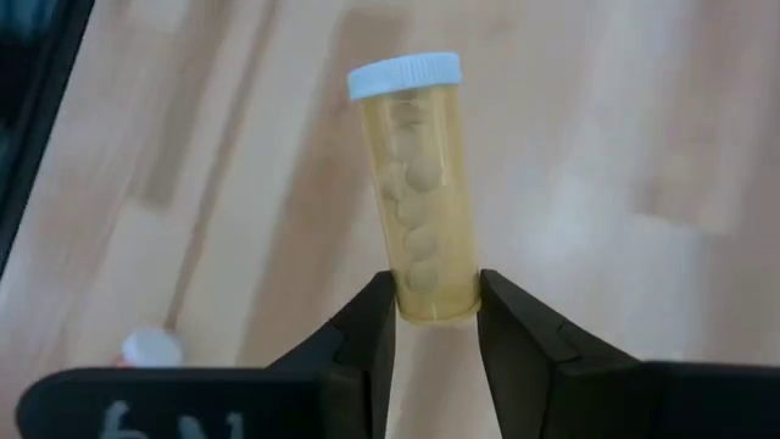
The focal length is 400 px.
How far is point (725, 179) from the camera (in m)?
0.196
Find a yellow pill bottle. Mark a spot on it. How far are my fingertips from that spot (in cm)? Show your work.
Where the fingertips would meet: at (433, 289), depth ≈ 10.9 cm
Yellow pill bottle: at (405, 85), depth ≈ 9.3 cm
Ahead = object depth - fingertip depth = 9.3 - 10.9 = -1.6 cm
Right of the fingertips ≈ -0.8 cm
Down from the fingertips ≈ -5.1 cm
Straight-line distance = √(ahead² + right² + down²) = √((-1.6)² + (-0.8)² + (-5.1)²) = 5.4 cm
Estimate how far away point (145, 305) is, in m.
0.209
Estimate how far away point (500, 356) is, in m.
0.085
